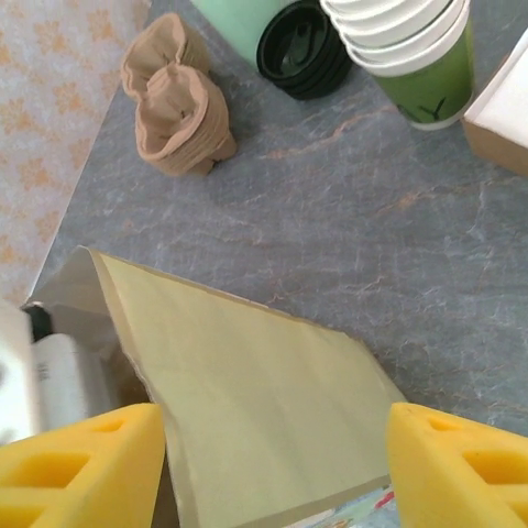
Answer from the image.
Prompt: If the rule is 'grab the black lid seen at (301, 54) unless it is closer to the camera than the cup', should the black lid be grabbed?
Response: yes

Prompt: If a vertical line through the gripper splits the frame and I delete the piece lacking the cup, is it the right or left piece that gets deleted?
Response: left

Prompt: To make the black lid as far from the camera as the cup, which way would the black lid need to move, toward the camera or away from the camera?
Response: toward the camera

